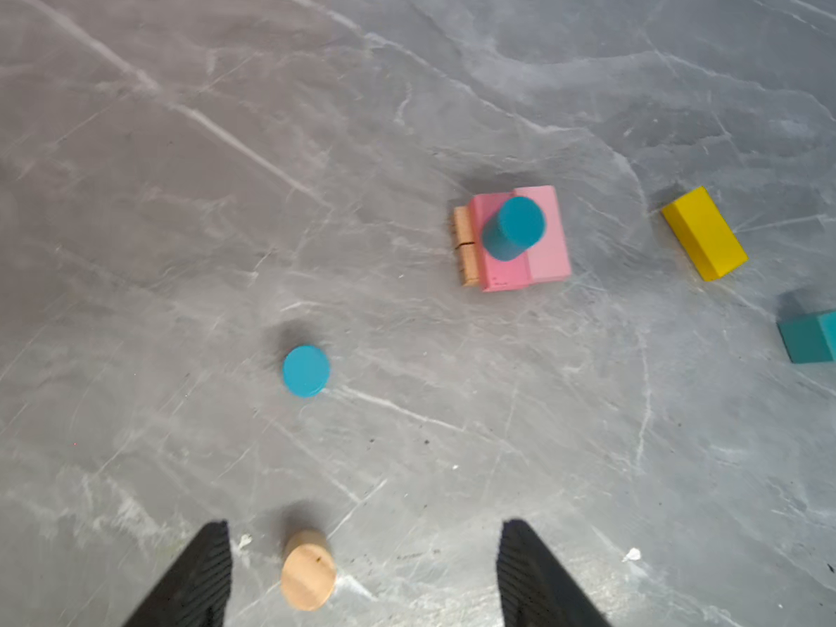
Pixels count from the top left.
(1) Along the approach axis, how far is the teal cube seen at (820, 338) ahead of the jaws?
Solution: ~21.1cm
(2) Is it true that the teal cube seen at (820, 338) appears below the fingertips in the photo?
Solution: nope
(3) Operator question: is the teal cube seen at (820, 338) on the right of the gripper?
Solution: yep
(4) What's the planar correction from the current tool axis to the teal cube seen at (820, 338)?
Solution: right by 32.0cm, down by 9.4cm
